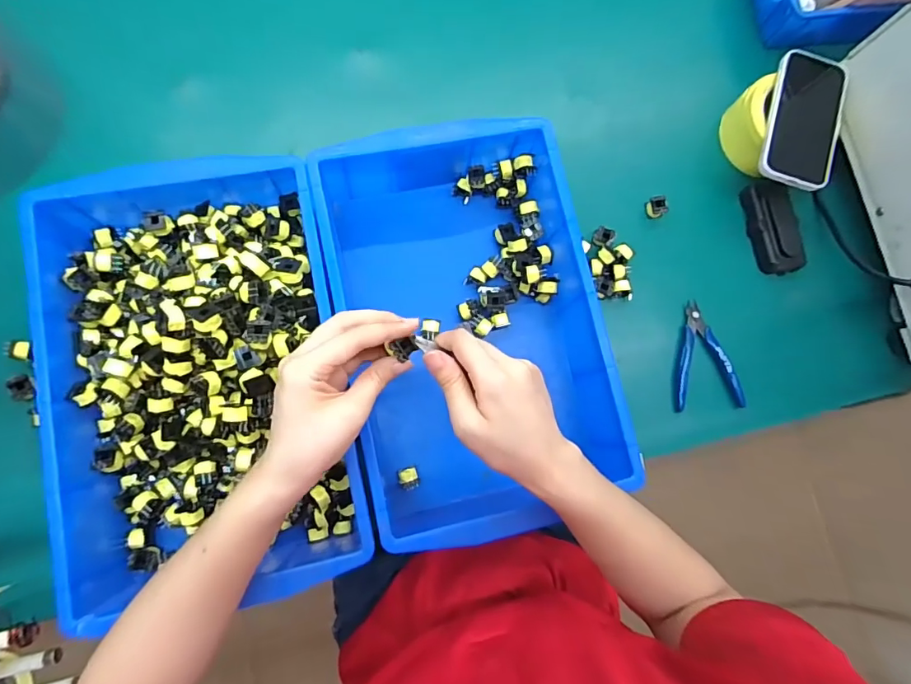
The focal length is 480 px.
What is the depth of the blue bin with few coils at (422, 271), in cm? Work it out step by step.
Edges: (429, 125), (517, 533)
Actual size ≈ 40.8 cm
Apparent size = √((517 - 429)² + (533 - 125)²) = 417 px
Distance = focal length × actual size / apparent size = 480 × 40.8 / 417 = 47.0 cm
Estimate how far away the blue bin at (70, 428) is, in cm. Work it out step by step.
Edges: (163, 162), (245, 607)
Actual size ≈ 39.2 cm
Apparent size = √((245 - 163)² + (607 - 162)²) = 452 px
Distance = focal length × actual size / apparent size = 480 × 39.2 / 452 = 41.6 cm
